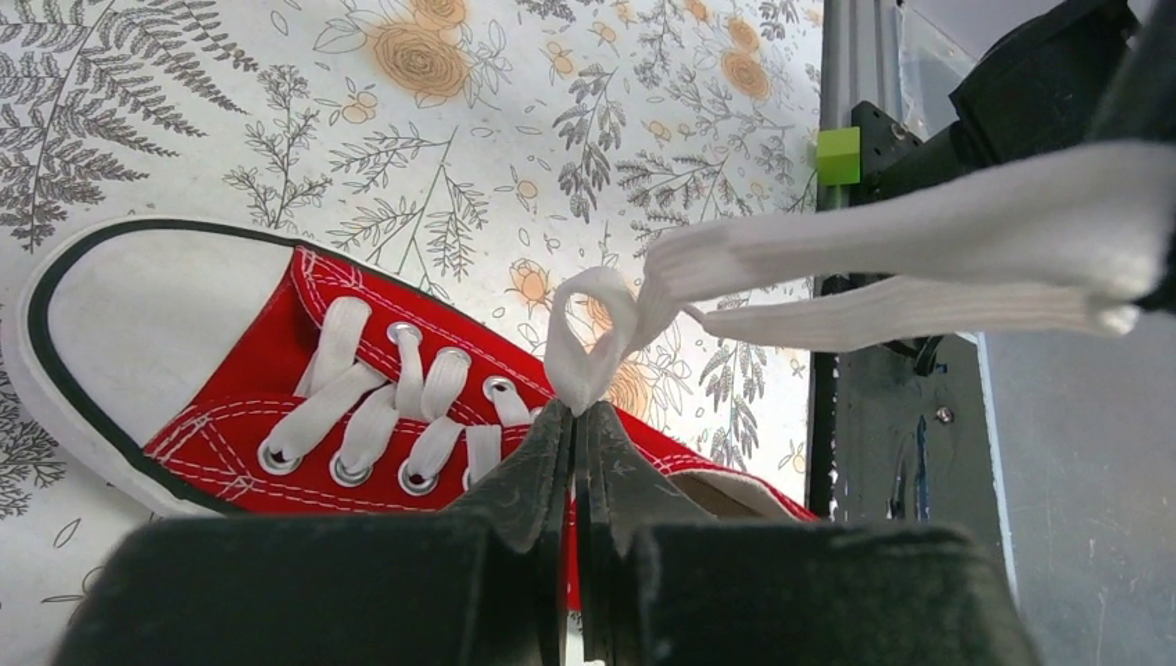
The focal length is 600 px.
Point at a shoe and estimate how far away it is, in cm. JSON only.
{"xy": [247, 375], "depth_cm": 14.9}
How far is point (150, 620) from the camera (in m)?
0.03
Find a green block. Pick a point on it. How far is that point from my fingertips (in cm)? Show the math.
Where the fingertips would meet: at (582, 414), depth ≈ 14.9 cm
Green block: at (839, 142), depth ≈ 37.6 cm
Forward = object depth − fingertip depth = 37.6 − 14.9 = 22.7 cm
Right of the fingertips ≈ 16.0 cm
Down from the fingertips ≈ -14.3 cm
Total distance = √(forward² + right² + down²) = √(22.7² + 16.0² + (-14.3)²) = 31.2 cm
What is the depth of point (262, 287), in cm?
16.0
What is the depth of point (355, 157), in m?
0.24
